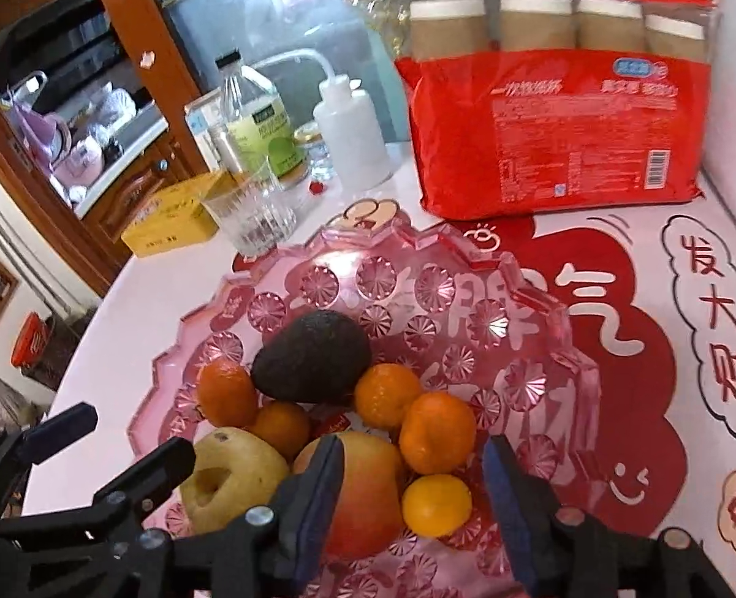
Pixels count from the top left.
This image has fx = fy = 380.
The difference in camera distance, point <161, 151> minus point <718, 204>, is forty-one inches.
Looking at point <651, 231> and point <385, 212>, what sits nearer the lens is point <651, 231>.
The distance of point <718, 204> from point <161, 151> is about sixty-six inches.
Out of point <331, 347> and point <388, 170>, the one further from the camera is point <388, 170>.
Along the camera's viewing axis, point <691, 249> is nine inches out.
